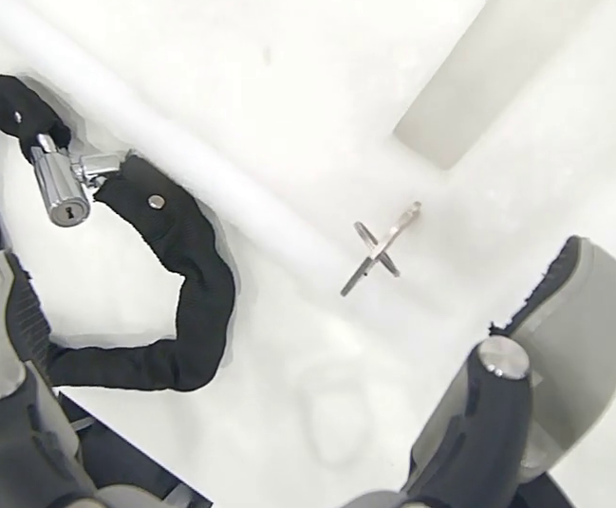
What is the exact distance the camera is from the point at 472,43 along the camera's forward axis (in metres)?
0.133

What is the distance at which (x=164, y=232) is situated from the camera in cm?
21.2

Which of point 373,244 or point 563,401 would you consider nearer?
point 563,401

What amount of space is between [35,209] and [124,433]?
0.173 metres

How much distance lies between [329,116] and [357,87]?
13 mm

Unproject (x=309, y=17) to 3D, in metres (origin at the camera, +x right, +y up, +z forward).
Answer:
(0.000, 0.076, 0.143)

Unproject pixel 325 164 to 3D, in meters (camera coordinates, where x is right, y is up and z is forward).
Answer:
(0.004, 0.030, 0.158)

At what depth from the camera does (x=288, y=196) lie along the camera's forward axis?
16.4cm

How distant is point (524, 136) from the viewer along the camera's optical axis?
0.456ft

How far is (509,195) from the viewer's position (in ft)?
0.476

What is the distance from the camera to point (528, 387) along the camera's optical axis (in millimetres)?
84

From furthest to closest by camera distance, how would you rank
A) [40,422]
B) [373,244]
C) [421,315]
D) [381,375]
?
[381,375] → [421,315] → [373,244] → [40,422]

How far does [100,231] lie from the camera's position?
0.846 ft

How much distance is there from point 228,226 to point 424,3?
0.137 m

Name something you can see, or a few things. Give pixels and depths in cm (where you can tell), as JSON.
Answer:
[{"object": "chain", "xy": [196, 285]}, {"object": "lock", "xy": [65, 194], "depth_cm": 19.9}, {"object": "key", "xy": [382, 246], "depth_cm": 15.5}]

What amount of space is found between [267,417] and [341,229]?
0.507ft

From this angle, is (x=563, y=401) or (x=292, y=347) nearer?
(x=563, y=401)

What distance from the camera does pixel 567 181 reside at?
138 millimetres
